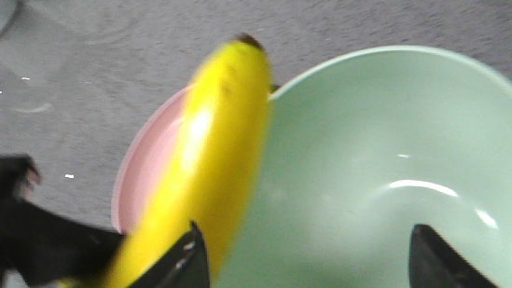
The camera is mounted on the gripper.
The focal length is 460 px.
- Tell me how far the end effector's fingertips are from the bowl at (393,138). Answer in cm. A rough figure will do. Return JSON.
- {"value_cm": 19}
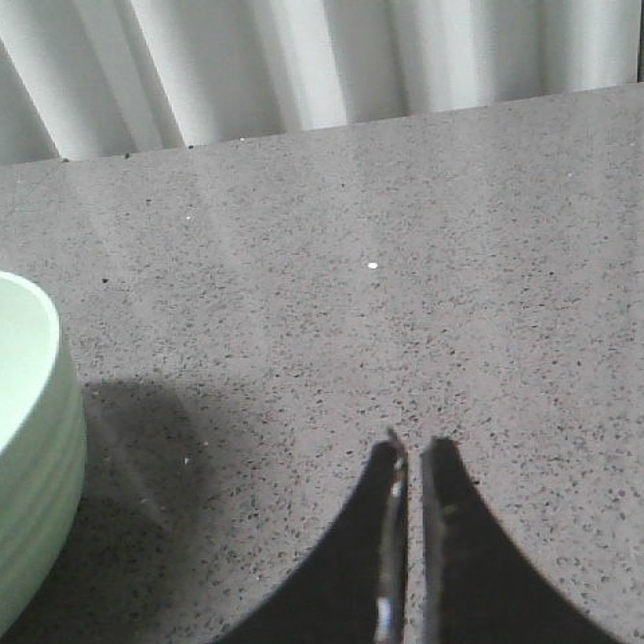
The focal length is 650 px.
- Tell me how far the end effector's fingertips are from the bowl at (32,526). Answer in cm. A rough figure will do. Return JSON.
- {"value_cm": 15}
